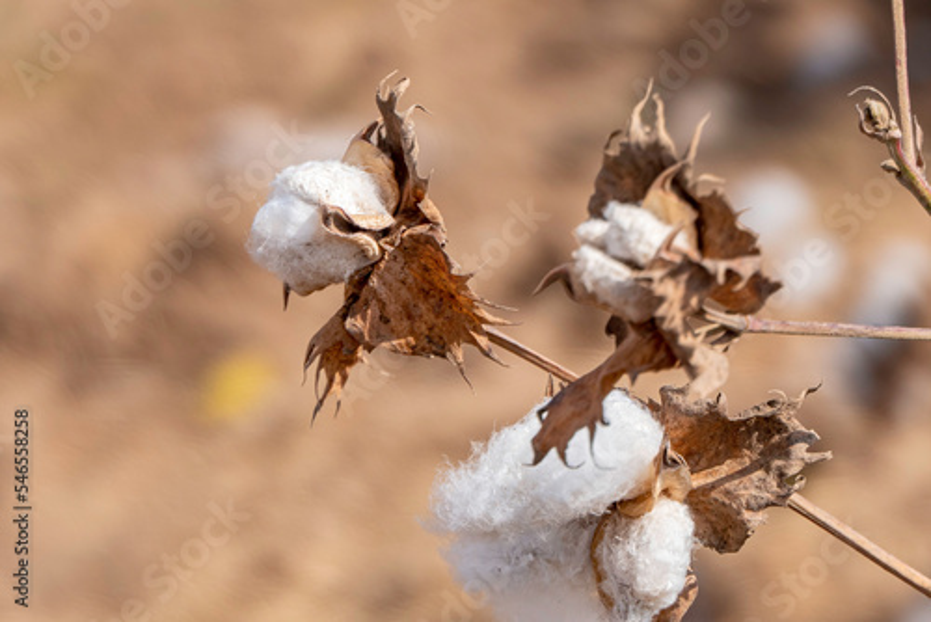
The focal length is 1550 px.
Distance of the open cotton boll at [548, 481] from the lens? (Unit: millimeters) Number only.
340
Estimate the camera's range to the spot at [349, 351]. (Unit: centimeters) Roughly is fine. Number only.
37
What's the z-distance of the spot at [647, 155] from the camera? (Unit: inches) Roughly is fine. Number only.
12
